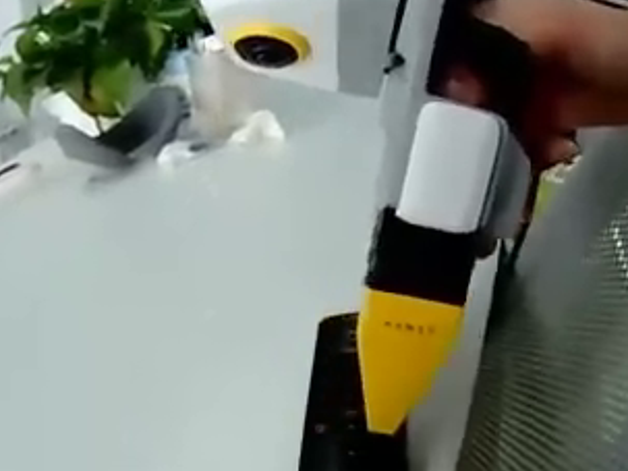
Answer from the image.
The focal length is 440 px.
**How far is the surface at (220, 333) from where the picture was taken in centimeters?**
approx. 21.4 centimetres

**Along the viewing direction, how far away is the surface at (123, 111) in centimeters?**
approx. 56.7 centimetres

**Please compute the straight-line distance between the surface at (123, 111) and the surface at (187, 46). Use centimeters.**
approx. 12.2 centimetres

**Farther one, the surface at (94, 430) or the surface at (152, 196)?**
the surface at (152, 196)

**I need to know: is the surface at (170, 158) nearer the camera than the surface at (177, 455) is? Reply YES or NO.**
NO

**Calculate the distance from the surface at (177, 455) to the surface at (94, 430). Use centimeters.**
approx. 4.7 centimetres

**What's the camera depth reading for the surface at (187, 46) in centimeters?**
approx. 54.9 centimetres

